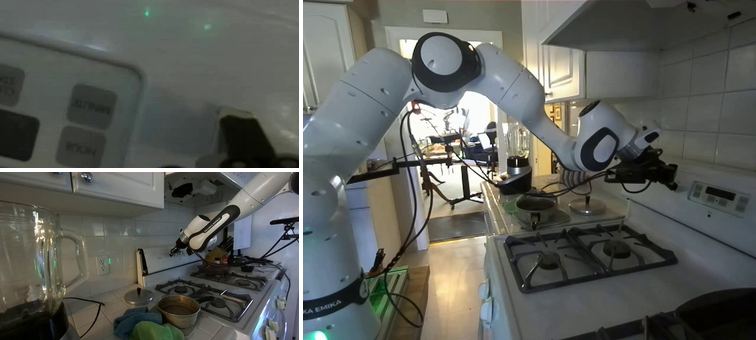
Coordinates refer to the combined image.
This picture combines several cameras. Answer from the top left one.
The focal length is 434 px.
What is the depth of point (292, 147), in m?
0.18
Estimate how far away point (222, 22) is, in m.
0.18
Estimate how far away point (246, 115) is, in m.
0.18
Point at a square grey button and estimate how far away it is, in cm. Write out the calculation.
Position in the image: (81, 148)
Edges: (59, 143), (103, 154)
Size in pixels = sqrt((103 - 59)^2 + (154 - 143)^2) = 45 px
True size: about 1.9 cm
Depth = focal length * true size / size in pixels = 434 * 1.9 / 45 = 18.3 cm
